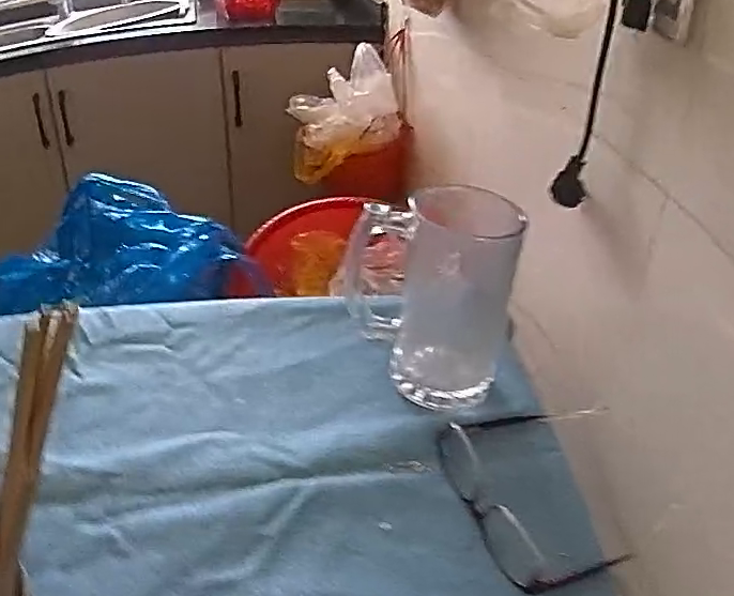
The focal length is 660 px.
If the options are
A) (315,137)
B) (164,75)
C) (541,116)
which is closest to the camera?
(541,116)

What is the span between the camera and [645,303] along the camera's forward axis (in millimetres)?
563

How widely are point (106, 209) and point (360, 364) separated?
1.727 feet

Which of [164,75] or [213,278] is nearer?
[213,278]

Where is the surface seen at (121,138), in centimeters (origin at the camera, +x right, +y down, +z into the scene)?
(-51.1, -36.7, 134.2)

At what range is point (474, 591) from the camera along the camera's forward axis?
14.44 inches

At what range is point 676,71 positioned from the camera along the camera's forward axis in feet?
1.600

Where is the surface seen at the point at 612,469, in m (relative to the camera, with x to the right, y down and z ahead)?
(0.251, 0.155, 0.613)

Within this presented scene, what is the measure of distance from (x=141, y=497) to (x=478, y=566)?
22.3 centimetres

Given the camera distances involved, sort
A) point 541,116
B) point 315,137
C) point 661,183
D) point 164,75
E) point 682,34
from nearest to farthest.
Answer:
point 682,34, point 661,183, point 541,116, point 315,137, point 164,75

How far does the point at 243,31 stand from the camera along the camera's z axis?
1277 mm

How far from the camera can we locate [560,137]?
27.48 inches

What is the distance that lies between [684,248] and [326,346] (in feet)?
1.038

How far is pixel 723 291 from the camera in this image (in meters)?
0.461

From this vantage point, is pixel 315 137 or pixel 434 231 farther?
pixel 315 137

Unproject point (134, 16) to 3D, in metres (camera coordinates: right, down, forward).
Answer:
(-0.510, -0.708, 1.425)

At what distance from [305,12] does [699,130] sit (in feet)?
3.745

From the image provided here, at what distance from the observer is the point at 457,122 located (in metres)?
1.001

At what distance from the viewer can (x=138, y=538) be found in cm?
36.7

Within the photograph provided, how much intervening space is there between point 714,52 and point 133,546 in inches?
21.77

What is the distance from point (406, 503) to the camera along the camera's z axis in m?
0.416

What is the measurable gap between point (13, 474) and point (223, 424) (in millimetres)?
243

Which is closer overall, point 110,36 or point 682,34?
point 682,34
